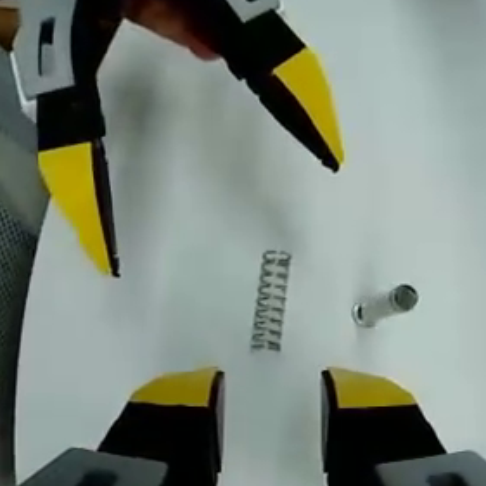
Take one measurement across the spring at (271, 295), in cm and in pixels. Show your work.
Real size ≈ 5.4 cm
Edge pixels: (265, 350), (276, 252)
Size in the image = √((276 - 265)² + (350 - 252)²) = 99 px
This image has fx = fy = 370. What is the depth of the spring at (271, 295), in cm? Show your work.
Depth = focal length × real size / size in the image = 370 × 5.4 / 99 = 20.2 cm
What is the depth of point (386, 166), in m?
0.225
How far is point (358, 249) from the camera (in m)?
0.204
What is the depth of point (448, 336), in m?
0.185
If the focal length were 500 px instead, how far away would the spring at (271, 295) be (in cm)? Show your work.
Depth = focal length × real size / size in the image = 500 × 5.4 / 99 = 27.3 cm
